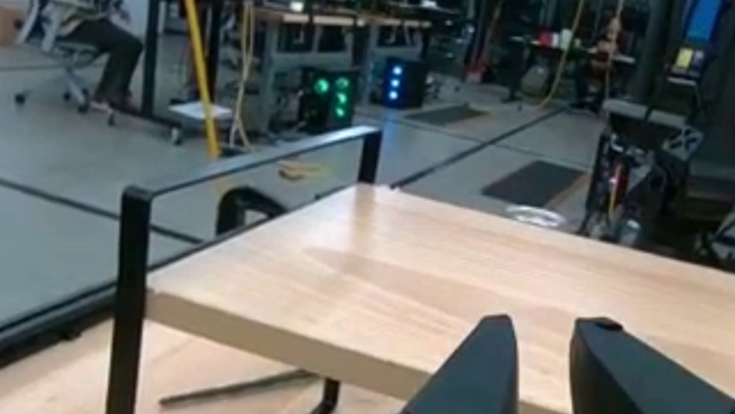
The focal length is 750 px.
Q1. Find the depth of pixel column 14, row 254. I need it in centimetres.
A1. Maybe 257.2 centimetres.

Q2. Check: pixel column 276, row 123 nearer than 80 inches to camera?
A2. No

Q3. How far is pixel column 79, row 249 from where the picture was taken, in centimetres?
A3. 267.6 centimetres or so.

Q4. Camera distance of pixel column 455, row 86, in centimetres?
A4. Its depth is about 491.3 centimetres.

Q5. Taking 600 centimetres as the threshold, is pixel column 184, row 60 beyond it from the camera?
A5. No

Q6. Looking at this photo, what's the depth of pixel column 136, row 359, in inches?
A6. 10.3 inches or so.

